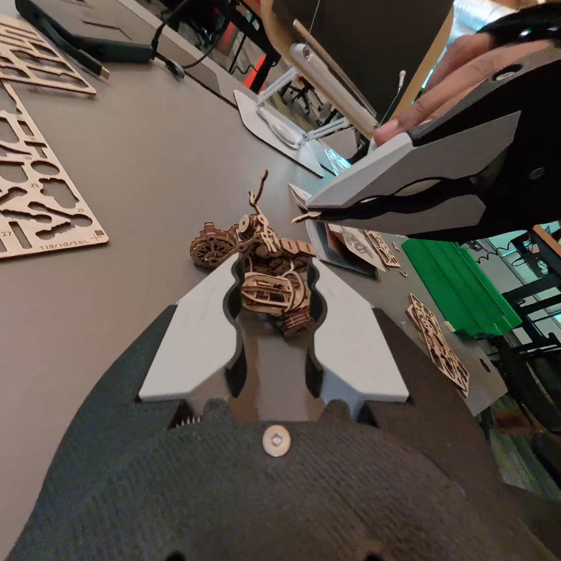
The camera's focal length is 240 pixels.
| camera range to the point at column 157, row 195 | 213 mm |
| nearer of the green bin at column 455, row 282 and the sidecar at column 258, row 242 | the sidecar |
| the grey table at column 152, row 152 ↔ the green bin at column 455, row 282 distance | 635 mm |
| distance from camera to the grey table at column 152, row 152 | 240 mm |
